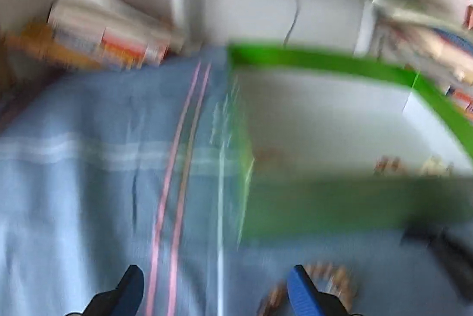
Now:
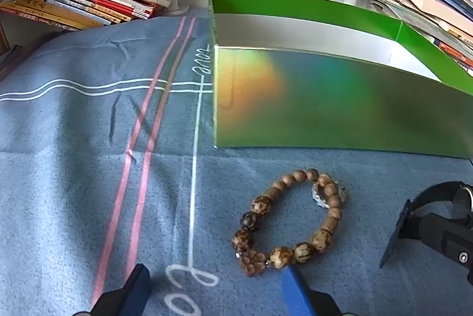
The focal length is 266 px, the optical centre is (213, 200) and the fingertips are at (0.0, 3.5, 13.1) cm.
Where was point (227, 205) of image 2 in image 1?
[252, 303]
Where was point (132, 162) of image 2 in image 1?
[159, 253]
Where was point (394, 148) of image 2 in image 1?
[404, 224]
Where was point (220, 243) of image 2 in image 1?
out of view
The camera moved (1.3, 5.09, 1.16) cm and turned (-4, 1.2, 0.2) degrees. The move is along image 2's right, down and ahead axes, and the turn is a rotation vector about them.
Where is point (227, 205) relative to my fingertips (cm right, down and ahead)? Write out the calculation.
Match in image 1: (252, 303)
Lens distortion: too large to triangulate
Depth by eye ≈ 14.9 cm
Right of the camera = (x - centre x) · depth / focal length = (227 - 213) · 14.9 / 266 = 0.8 cm
Down from the camera = (y - centre y) · depth / focal length = (205 - 200) · 14.9 / 266 = 0.3 cm
Offset = (right, down, depth) - fingertips = (0.8, 0.3, 14.9) - (0.0, 3.5, 13.1) = (0.8, -3.2, 1.8) cm
Between the fingers? no
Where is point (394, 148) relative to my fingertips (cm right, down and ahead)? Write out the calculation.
Match in image 1: (404, 224)
Lens distortion: too large to triangulate
Depth by eye ≈ 17.2 cm
Right of the camera ≈ 14.3 cm
Down from the camera ≈ -4.1 cm
Offset = (right, down, depth) - fingertips = (14.3, -4.1, 17.2) - (0.0, 3.5, 13.1) = (14.3, -7.6, 4.1) cm
Between the fingers? no
